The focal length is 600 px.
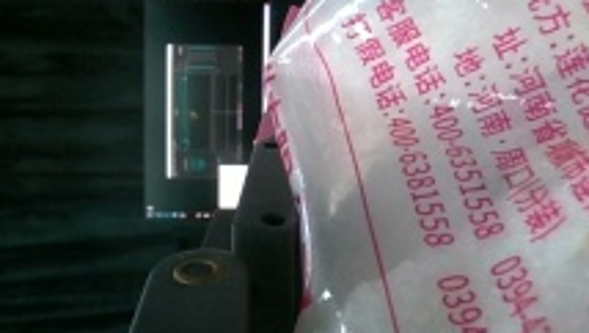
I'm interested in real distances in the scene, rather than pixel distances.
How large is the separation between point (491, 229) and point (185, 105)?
181.4 centimetres

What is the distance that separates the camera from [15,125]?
209.0 cm

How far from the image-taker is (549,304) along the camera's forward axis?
76 mm

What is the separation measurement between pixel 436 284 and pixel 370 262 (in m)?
0.011

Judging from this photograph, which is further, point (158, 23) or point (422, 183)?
point (158, 23)

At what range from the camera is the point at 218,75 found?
1845mm

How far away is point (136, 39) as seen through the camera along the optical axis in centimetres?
205.8

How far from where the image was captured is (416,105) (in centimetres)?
10.9

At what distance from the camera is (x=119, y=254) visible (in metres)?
2.137

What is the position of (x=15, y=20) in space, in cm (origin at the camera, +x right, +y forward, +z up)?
(-92.0, 204.7, 48.2)

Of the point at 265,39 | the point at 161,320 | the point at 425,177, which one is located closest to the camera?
the point at 161,320

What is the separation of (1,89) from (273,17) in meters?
0.968

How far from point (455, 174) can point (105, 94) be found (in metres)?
2.098

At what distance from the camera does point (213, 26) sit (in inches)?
72.32

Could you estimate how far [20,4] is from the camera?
204.0 centimetres

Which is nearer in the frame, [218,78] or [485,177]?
[485,177]

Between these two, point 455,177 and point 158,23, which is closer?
point 455,177

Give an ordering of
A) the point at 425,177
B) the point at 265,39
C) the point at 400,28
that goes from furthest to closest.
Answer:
the point at 265,39, the point at 400,28, the point at 425,177

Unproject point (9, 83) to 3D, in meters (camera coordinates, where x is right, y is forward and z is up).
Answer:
(-0.951, 2.073, 0.276)

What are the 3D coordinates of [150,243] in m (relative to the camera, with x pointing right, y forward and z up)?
(-0.503, 2.132, -0.272)

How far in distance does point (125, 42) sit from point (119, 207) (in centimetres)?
56.5

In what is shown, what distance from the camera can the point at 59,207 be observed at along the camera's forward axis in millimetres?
2123

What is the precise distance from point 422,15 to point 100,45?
2087mm
